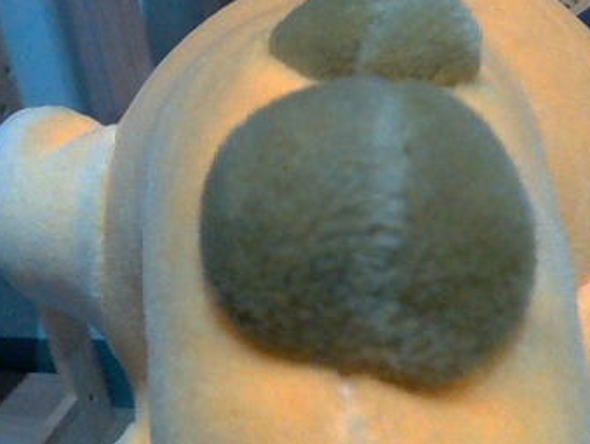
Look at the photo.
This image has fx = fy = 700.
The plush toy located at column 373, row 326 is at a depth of 0.057 m.
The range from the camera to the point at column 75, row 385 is 0.788 m.
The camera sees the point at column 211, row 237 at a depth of 0.061 m.
